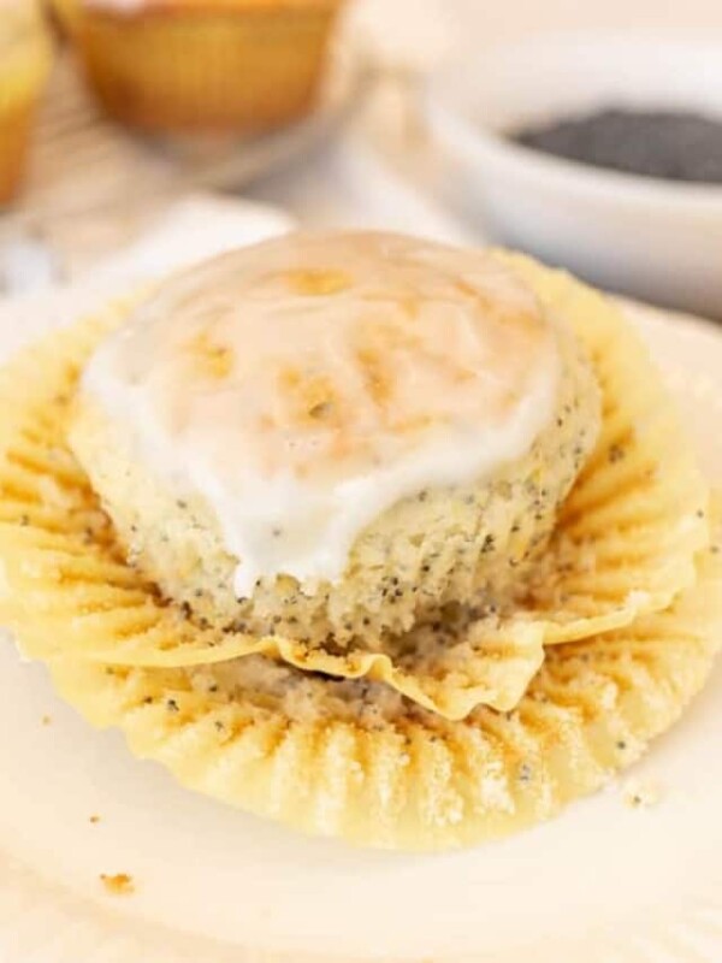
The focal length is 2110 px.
### What is the depth value of the muffin bottom near (x=206, y=66)?
0.492m.

### what is distance of the muffin near (x=337, y=432) to the camera
Estimated at 0.294m.

### is the muffin near (x=337, y=432) thinner than 0.031m across
True or false?
false

